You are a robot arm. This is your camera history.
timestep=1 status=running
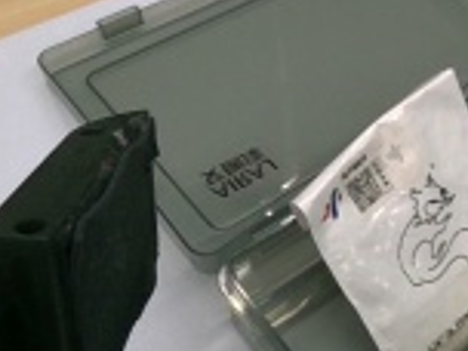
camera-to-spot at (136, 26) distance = 304 millimeters
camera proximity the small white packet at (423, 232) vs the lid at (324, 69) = the small white packet
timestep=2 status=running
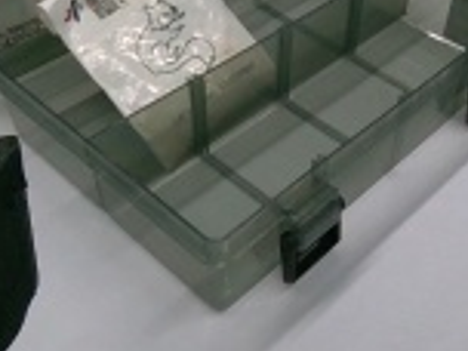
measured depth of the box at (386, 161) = 264 millimeters
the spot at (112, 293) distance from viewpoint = 238 millimeters
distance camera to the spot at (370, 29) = 329 millimeters
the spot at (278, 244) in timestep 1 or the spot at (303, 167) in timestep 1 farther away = the spot at (303, 167) in timestep 1
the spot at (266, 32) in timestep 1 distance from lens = 304 millimeters
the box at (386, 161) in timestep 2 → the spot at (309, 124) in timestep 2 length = 43 millimeters
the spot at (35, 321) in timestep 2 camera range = 230 millimeters
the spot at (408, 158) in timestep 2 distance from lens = 278 millimeters
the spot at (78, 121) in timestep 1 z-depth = 278 millimeters
